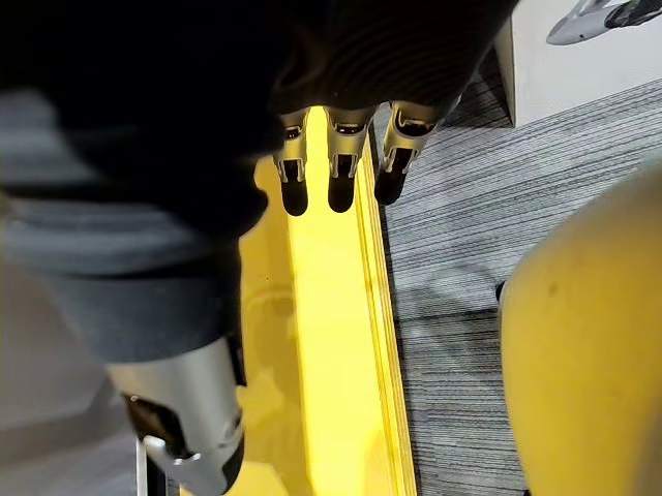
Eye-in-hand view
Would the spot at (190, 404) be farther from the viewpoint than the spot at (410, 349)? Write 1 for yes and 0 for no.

0

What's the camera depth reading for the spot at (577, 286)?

12.9 centimeters

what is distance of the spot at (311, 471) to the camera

48.0 centimeters

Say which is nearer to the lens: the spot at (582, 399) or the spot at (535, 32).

the spot at (582, 399)

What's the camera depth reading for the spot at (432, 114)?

8.8 centimeters

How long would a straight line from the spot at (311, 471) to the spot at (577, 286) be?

48.6 centimeters

